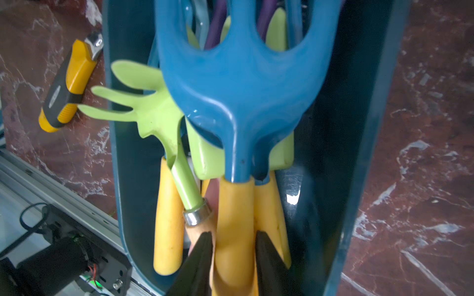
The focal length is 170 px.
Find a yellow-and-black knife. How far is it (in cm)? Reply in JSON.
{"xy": [68, 86], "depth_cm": 20.5}
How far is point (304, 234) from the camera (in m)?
0.147
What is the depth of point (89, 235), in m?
0.268
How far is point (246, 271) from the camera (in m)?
0.077
